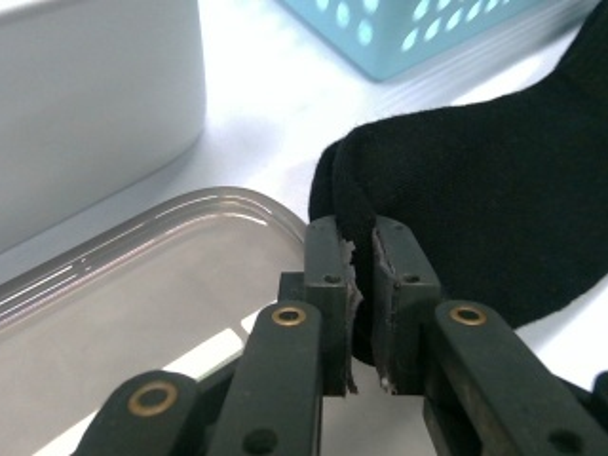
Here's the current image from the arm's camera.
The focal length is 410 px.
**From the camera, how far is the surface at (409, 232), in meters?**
roughly 0.093 m

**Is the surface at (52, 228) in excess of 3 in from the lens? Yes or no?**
yes

